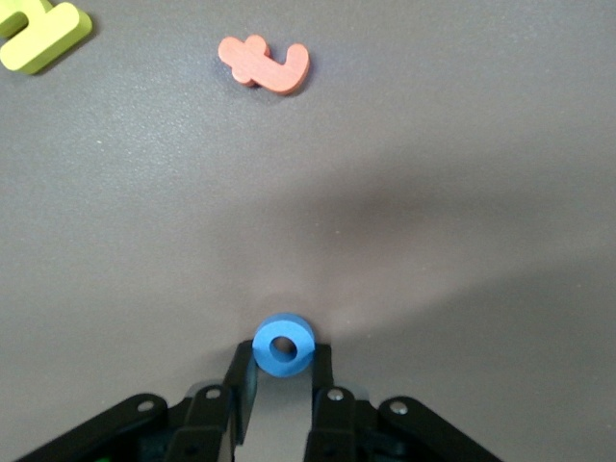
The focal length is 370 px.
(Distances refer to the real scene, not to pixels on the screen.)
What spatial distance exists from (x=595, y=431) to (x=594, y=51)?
150 millimetres

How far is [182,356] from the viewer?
158 millimetres

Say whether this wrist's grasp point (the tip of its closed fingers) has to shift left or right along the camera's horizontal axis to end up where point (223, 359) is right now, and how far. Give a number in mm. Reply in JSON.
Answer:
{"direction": "left", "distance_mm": 26}

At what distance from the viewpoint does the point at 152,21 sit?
0.13 m

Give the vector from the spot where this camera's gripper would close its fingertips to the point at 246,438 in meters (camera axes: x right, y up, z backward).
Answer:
(-0.017, -0.032, -0.001)

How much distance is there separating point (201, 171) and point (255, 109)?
32 mm

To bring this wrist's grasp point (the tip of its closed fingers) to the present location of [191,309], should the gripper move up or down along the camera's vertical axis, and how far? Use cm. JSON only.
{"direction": "up", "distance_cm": 2.8}

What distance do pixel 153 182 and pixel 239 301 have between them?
0.06 meters

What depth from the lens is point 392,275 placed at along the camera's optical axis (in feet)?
0.48

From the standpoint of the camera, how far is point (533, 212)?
140 mm

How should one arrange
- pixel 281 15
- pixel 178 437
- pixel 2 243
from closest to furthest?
1. pixel 178 437
2. pixel 281 15
3. pixel 2 243

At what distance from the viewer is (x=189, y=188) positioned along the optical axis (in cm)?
14.5

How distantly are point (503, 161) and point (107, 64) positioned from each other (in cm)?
15.2

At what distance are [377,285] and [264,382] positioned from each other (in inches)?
2.54

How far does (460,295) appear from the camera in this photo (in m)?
0.15

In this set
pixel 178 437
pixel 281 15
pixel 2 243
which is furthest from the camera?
pixel 2 243

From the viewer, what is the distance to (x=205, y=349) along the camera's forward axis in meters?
0.16

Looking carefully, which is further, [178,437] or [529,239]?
[529,239]

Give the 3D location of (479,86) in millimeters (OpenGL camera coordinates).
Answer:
(61, 53, -133)

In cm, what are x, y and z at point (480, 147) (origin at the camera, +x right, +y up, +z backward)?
(6.3, 3.1, -13.7)

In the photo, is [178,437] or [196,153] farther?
[196,153]

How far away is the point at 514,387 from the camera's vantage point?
0.501 feet

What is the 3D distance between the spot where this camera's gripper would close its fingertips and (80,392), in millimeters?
92

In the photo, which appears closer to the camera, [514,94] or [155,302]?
[514,94]

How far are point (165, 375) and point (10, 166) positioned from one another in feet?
0.35

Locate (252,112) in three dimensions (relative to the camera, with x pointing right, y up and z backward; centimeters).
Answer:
(-2.2, 4.5, -13.9)

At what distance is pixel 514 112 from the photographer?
13.4cm
